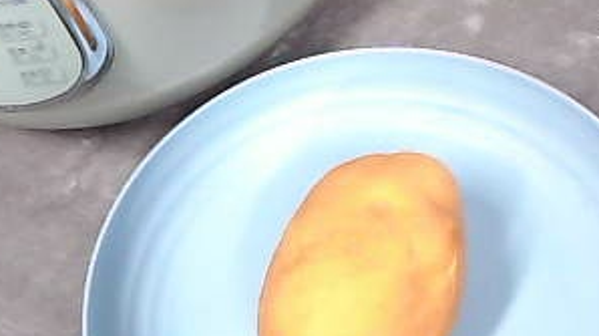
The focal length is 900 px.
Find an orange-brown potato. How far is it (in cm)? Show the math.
Position in the image: (360, 292)
Edge pixels: (264, 291), (461, 291)
Size in pixels = 461 - 264 = 197 px
Real size ≈ 6.0 cm
Depth = focal length · real size / size in pixels = 900 · 6.0 / 197 = 27.4 cm
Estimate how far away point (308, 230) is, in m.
0.286
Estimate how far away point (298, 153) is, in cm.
35.9
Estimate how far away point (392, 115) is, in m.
0.355
